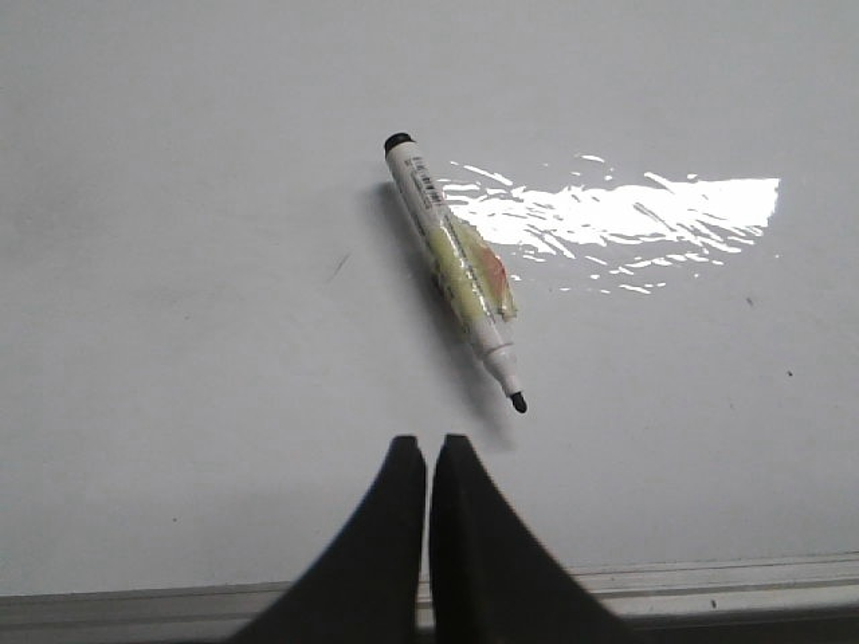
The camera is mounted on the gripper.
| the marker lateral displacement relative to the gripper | 0.7in to the right |
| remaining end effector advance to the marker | 6.0in |
